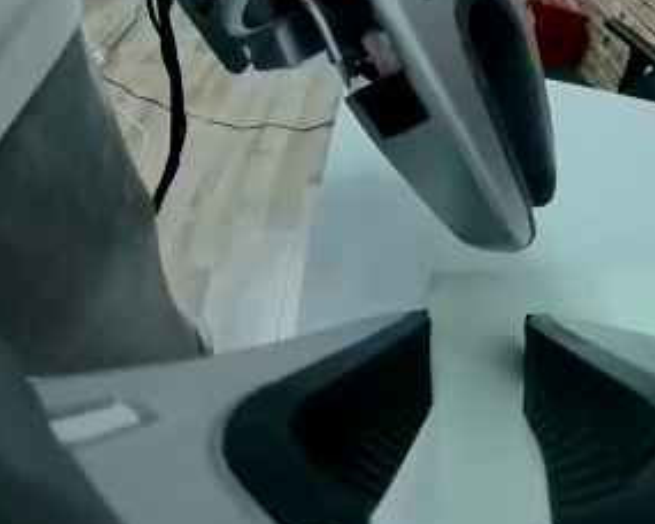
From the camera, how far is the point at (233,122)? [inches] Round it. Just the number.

52

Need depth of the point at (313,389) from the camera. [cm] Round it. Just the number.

6

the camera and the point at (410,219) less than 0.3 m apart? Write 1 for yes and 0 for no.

1

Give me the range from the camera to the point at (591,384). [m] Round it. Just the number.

0.05

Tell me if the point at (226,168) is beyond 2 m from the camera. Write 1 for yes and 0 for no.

0

